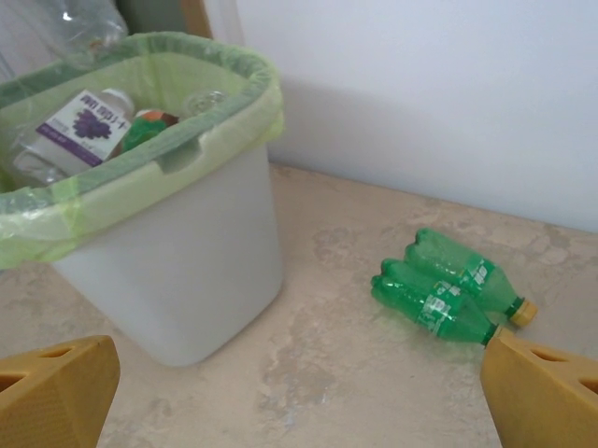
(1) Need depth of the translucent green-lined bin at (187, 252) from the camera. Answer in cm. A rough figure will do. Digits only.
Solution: 32
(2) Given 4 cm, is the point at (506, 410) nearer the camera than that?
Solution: No
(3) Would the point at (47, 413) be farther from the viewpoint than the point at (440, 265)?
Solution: No
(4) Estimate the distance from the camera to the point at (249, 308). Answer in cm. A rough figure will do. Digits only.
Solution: 44
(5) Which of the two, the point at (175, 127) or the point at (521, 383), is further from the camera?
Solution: point at (175, 127)
